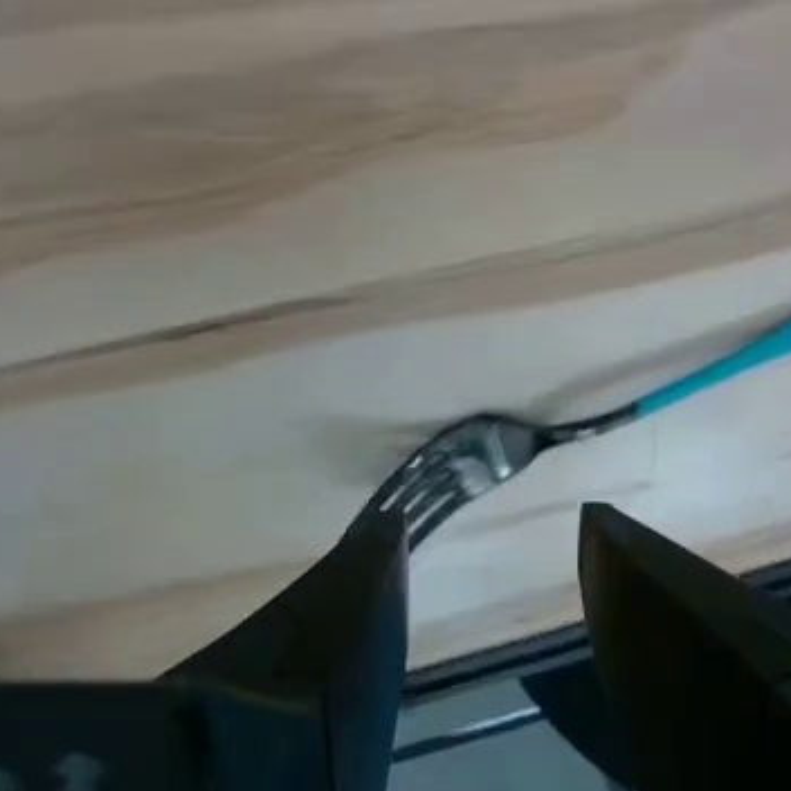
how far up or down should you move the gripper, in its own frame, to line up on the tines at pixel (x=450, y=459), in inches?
down: 1 inch
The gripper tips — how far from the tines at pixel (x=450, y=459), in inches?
4 inches
